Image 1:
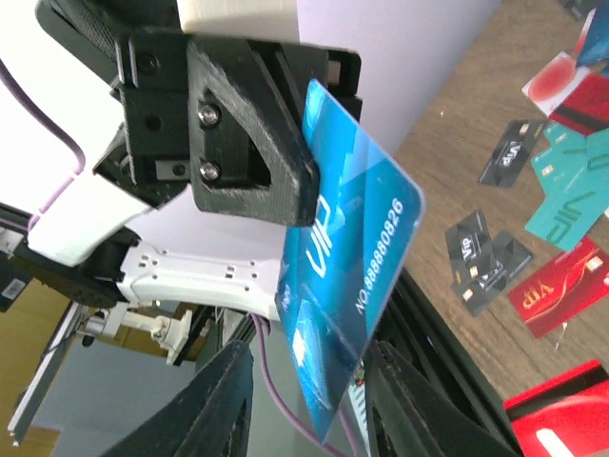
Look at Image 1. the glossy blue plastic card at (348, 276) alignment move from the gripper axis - 0.9 centimetres to the right; 2.5 centimetres up
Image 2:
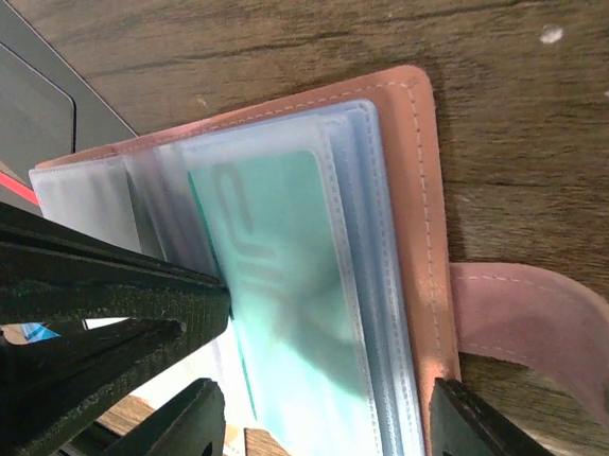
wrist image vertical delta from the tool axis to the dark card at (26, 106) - 5.6 centimetres up
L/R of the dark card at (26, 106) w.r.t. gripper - left
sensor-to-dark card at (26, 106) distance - 15.9 centimetres
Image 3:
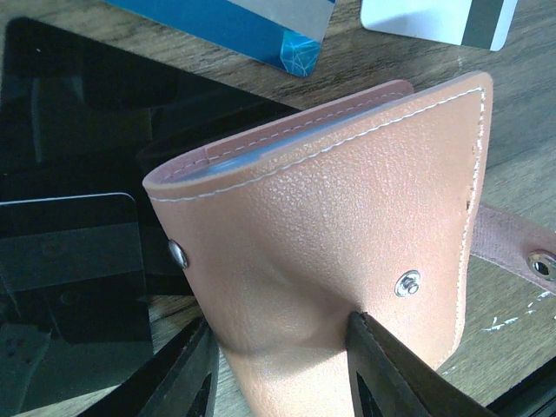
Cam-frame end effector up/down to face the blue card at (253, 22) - up
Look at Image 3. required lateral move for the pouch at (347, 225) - right
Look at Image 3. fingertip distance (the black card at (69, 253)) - 5.7 centimetres
